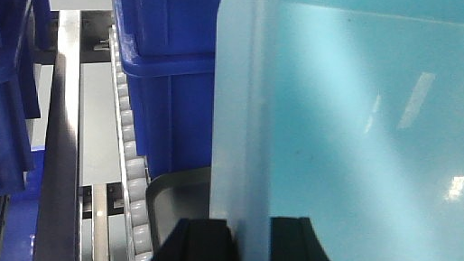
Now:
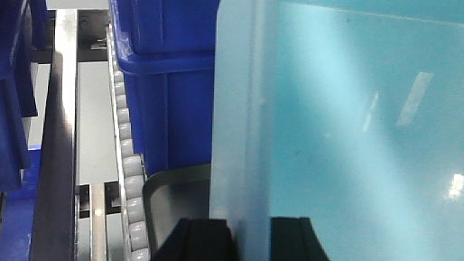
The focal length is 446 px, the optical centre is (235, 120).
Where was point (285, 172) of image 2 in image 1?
[288, 173]
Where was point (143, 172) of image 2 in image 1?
[147, 175]
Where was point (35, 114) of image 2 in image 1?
[38, 115]
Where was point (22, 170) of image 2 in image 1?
[25, 172]
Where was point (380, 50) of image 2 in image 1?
[382, 51]
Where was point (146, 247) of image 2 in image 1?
[150, 251]
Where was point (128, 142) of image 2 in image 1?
[131, 144]
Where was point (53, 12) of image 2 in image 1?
[56, 13]
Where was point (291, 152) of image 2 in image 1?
[293, 152]
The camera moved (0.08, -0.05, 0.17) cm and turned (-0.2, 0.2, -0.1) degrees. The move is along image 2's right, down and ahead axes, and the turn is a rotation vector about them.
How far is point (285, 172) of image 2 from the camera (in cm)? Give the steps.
Match in image 1: (288, 173)
Lens distortion: small
With the camera's turn undone = (288, 173) rotated by (0.2, -0.2, 0.1) degrees = (286, 171)
Shift in x = 286 - 285 = 1 px, too small to triangulate
Depth by eye ≈ 22.2 cm
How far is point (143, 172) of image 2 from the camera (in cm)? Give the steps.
Match in image 1: (147, 175)
Lens distortion: small
With the camera's turn undone = (147, 175) rotated by (0.2, -0.2, 0.1) degrees = (145, 173)
Shift in x = 145 - 143 = 2 px, too small to triangulate
Depth by eye ≈ 57.7 cm
